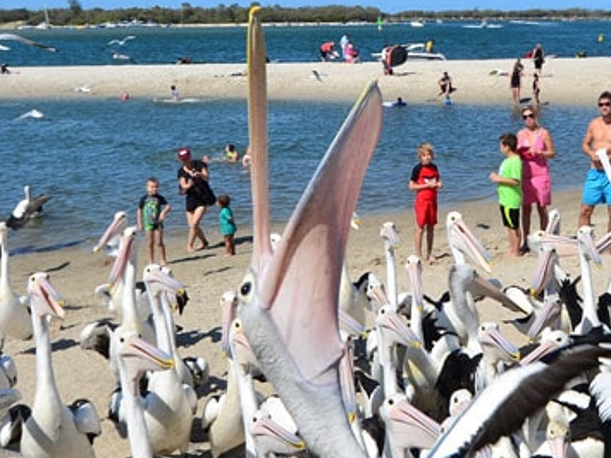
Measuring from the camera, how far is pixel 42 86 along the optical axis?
137 feet

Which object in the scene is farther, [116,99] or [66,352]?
[116,99]

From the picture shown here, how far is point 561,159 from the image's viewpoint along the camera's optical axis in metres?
20.4

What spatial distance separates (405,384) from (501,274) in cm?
401

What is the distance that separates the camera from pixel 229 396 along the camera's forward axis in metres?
5.96

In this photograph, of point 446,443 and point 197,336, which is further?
point 197,336

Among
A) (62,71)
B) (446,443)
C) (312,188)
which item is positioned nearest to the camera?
(312,188)

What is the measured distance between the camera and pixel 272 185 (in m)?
18.7

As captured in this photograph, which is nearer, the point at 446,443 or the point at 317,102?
the point at 446,443

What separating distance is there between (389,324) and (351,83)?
3291 cm

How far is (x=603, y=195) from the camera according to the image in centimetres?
1105

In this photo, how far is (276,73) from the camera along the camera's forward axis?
4109 cm

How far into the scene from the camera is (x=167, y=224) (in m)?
15.5

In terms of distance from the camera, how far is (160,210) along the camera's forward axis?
12.8 metres

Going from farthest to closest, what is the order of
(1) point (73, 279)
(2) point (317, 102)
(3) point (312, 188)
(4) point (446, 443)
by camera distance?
1. (2) point (317, 102)
2. (1) point (73, 279)
3. (4) point (446, 443)
4. (3) point (312, 188)

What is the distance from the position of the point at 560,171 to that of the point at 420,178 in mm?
8283

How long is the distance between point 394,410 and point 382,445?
2.38 ft

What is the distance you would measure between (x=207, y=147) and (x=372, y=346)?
1771 centimetres

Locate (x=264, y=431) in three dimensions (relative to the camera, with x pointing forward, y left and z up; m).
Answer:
(4.63, 0.17, -0.85)

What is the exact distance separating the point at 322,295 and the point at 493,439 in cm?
88

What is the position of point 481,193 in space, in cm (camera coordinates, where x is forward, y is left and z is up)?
(1703, -275, 55)

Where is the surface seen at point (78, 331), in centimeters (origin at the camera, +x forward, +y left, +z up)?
(944, 189, -86)

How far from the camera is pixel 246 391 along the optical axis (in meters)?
5.35
